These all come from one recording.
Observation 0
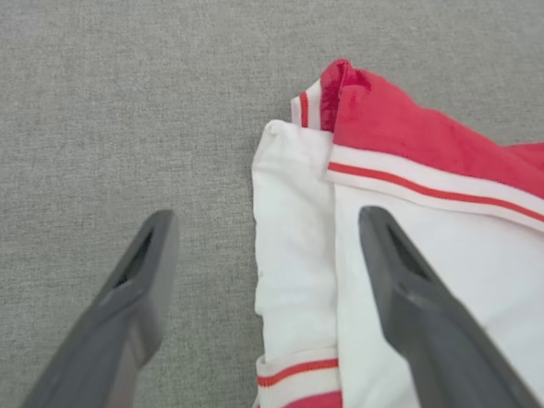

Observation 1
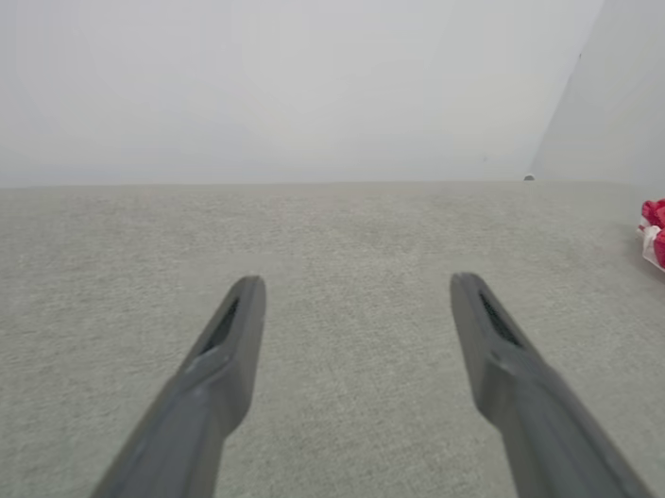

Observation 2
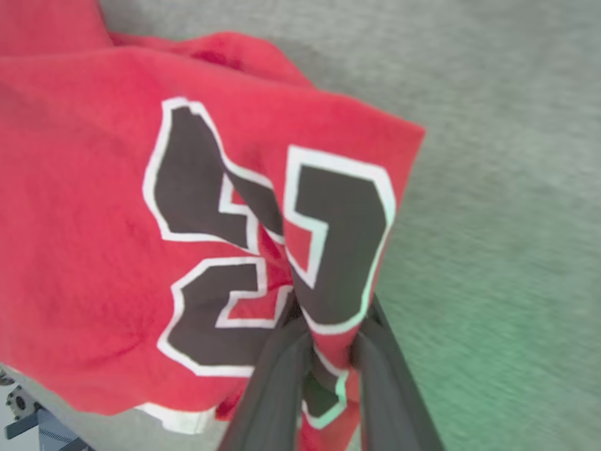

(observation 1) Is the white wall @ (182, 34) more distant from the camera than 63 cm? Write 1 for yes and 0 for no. 0
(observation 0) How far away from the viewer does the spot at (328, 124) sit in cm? Maybe 20.5 cm.
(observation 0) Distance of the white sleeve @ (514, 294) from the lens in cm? Maybe 18.7 cm.
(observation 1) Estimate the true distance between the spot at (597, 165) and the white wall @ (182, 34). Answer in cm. 77.9 cm or so.
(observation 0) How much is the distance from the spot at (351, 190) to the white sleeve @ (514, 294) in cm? 7.7 cm
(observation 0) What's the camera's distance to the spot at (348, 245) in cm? About 18.9 cm.
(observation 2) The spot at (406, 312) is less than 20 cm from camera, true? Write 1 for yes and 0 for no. 1
